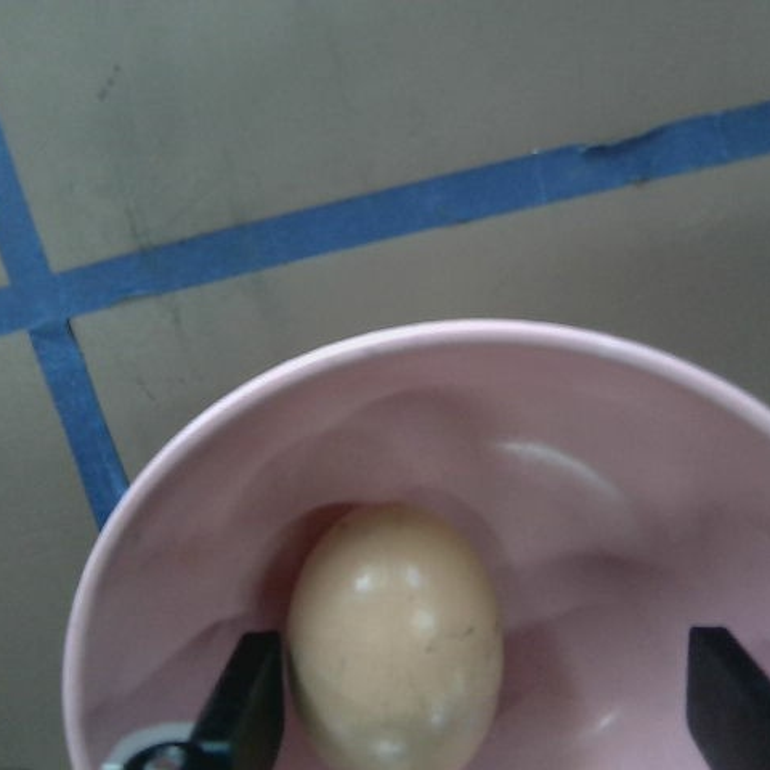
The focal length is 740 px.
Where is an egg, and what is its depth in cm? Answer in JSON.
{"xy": [395, 645], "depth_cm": 13.7}
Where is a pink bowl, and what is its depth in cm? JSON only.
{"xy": [637, 504], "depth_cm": 14.9}
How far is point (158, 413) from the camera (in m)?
0.17
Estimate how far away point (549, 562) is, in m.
0.16
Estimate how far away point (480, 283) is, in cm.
15.4
